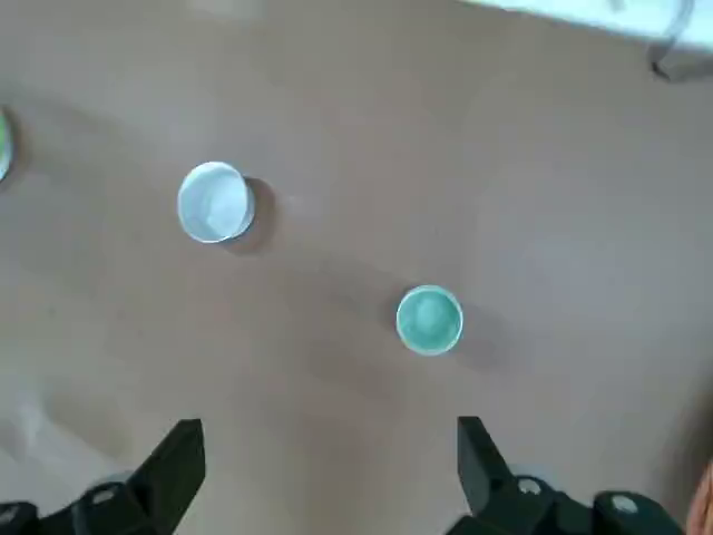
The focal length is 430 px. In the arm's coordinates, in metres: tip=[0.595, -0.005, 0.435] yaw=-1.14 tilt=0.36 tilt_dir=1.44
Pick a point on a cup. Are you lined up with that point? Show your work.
Cup: pixel (429, 319)
Where the gripper would land: (449, 335)
Offset right in the picture ≈ -0.028 m
Offset up in the picture ≈ 0.018 m
Picture right, in the arm's axes = (cos(yaw), sin(yaw)) = (cos(-1.14), sin(-1.14)) = (0.418, -0.909)
Picture up, in the arm's axes = (-sin(yaw), cos(yaw)) = (0.909, 0.418)
Move = offset right × picture right + offset up × picture up = -0.028 × (0.418, -0.909) + 0.018 × (0.909, 0.418) = (0.005, 0.033) m
Goal = tip + move = (0.595, -0.005) + (0.005, 0.033) = (0.600, 0.028) m
Distance to move = √(0.005² + 0.033²) = 0.033 m
Lined up (within 0.02 m)? 0.033 ≥ 0.02, so no
